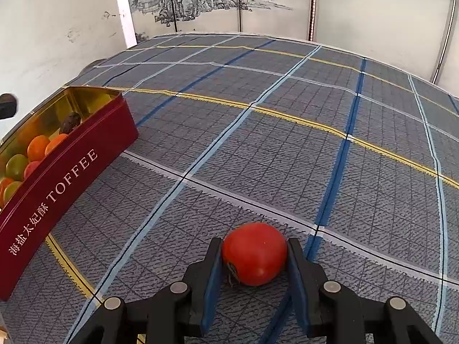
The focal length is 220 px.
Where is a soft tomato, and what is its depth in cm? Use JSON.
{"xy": [255, 254], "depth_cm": 9.6}
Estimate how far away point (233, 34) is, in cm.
48.2
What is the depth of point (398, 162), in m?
0.176
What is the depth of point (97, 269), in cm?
11.6
